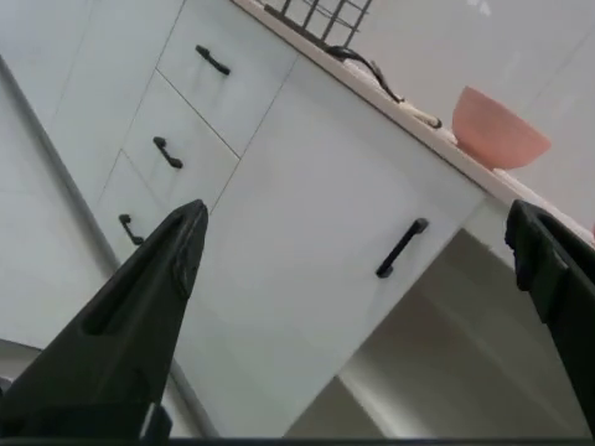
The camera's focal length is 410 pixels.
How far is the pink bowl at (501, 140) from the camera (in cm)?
54.8
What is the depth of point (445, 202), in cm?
51.6
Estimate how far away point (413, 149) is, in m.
0.54
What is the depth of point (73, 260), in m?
1.02
